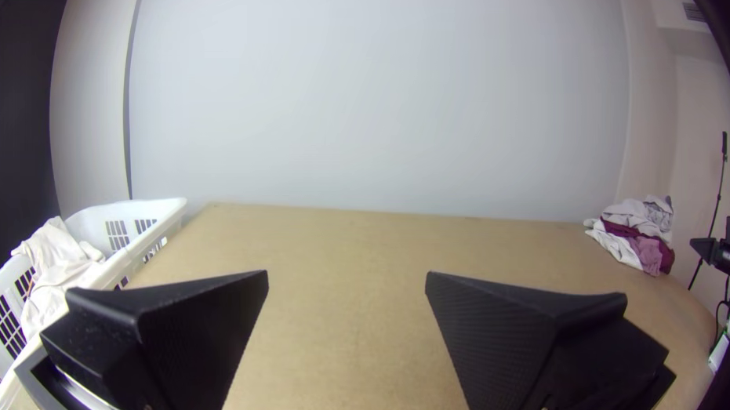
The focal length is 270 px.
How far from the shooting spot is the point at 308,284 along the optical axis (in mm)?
318

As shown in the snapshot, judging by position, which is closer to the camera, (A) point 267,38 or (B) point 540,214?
(A) point 267,38

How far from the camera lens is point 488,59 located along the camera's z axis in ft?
1.90

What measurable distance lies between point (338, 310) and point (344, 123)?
0.46 m

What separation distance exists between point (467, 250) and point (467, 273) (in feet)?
0.26

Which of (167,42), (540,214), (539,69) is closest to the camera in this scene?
(167,42)

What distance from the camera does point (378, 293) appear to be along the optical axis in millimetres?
316

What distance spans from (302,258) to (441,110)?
0.48 meters

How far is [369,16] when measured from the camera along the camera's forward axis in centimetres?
53.1

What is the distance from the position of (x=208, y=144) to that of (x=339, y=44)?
0.41m

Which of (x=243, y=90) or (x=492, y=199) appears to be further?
(x=492, y=199)

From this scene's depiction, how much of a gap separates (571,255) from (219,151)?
0.87 metres

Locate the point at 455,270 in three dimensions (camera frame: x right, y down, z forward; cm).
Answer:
(13.5, 9.7, 38.0)

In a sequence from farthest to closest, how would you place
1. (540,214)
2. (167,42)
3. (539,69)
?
(540,214) → (539,69) → (167,42)

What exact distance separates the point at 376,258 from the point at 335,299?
4.54 inches

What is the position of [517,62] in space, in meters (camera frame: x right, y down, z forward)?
(0.427, -0.390, 0.582)

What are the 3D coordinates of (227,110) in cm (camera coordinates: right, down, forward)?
(-33.5, -23.8, 57.9)

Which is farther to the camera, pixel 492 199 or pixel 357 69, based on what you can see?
pixel 492 199

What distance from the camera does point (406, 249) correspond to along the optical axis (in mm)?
431

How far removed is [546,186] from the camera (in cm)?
70.6

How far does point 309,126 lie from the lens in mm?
611

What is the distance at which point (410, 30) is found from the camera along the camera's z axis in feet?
1.80

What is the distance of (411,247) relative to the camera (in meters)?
0.44
